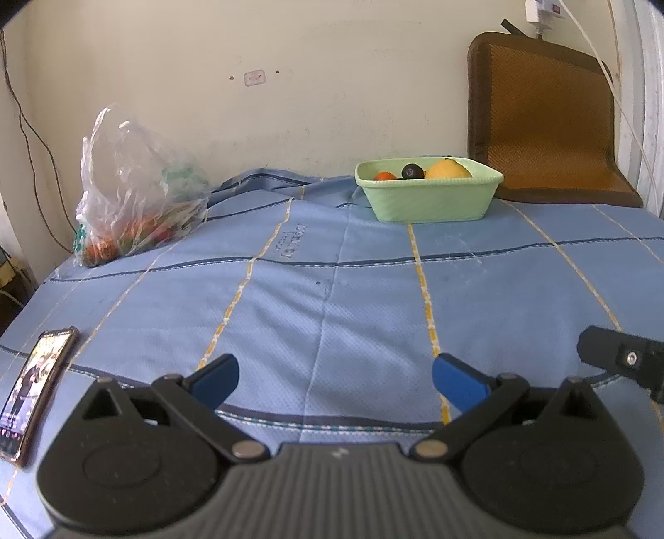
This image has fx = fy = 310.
viewer distance to the light green basket: 311 mm
farther target (the point at (x=105, y=435), the yellow-orange fruit at (x=448, y=169)): the yellow-orange fruit at (x=448, y=169)
less depth (the brown woven mat vs the point at (x=285, y=270)): the point at (x=285, y=270)
the point at (x=547, y=117) depth estimate: 399 mm
blue checked cloth (x, y): (x=332, y=299)
